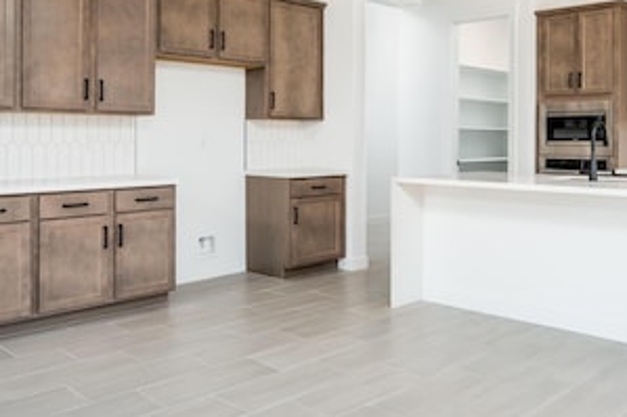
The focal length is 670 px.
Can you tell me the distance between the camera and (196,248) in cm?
582

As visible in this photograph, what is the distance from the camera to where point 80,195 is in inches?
176

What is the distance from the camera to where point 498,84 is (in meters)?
8.95

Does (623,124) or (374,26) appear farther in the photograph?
(374,26)

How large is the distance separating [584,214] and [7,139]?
3.76 m

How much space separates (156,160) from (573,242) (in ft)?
10.8

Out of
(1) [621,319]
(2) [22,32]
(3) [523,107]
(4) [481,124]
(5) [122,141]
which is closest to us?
(1) [621,319]

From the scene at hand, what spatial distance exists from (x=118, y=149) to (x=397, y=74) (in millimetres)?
4563

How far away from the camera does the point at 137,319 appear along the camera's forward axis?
4.62 meters

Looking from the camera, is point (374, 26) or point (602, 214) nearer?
point (602, 214)

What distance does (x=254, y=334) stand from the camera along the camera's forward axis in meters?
4.17

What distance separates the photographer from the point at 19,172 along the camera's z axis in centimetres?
486

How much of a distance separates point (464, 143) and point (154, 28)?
4.61 meters

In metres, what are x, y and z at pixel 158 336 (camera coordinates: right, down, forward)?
(-0.90, 0.76, 4.20)

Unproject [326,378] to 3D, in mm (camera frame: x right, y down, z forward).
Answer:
(75, 826, 3345)

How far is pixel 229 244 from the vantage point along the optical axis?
607cm

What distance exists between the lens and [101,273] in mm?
4595

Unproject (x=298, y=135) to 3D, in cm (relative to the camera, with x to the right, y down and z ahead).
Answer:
(-12, -71, 650)

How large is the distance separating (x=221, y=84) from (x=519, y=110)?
2879mm

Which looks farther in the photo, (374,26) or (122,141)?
(374,26)

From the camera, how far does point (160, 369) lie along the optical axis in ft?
11.8

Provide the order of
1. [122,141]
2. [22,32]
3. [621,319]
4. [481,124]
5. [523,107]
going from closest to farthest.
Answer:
[621,319]
[22,32]
[122,141]
[523,107]
[481,124]

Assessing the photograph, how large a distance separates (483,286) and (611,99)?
2.61 meters
